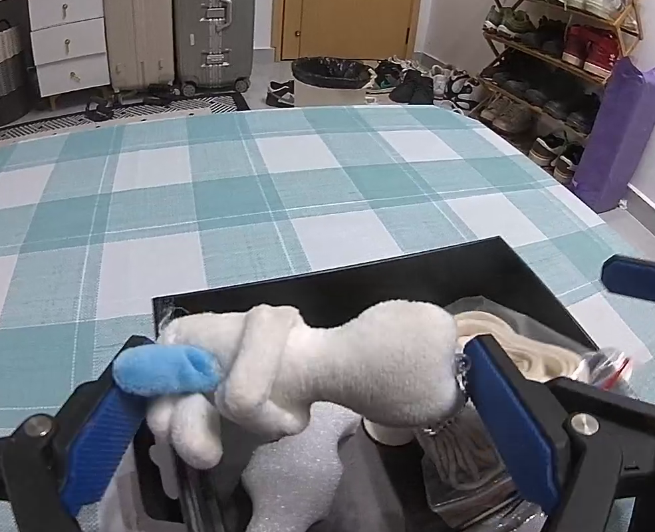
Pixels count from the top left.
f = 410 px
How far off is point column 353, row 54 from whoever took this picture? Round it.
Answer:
226 centimeters
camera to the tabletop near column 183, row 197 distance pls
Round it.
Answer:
33 centimeters
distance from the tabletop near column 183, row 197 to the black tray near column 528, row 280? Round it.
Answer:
28 centimeters
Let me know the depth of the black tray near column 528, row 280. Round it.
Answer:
19 centimeters
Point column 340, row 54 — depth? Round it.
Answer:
223 centimeters
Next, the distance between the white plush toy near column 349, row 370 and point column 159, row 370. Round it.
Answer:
5 centimeters
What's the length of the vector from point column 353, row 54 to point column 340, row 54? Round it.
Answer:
9 centimeters
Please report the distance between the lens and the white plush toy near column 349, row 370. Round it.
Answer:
11 centimeters
